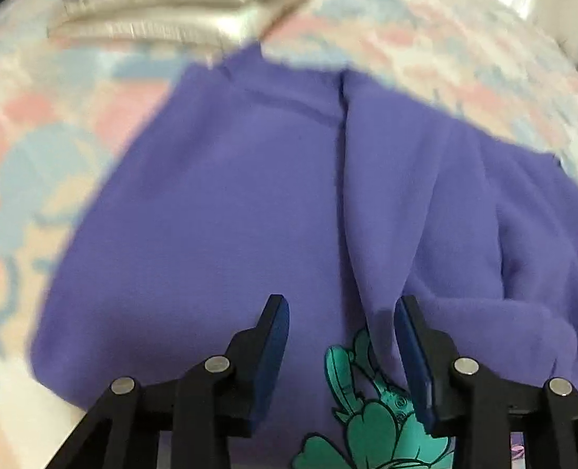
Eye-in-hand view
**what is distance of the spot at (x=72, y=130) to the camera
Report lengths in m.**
Approximately 0.209 m

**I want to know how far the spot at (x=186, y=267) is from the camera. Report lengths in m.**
Approximately 0.156 m

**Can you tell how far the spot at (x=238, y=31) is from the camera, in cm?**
Approximately 26.9 cm

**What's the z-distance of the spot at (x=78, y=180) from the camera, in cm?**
Approximately 19.0 cm

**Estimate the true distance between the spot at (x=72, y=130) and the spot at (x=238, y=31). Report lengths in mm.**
Approximately 178 mm

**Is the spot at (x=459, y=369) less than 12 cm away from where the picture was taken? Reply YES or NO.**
YES

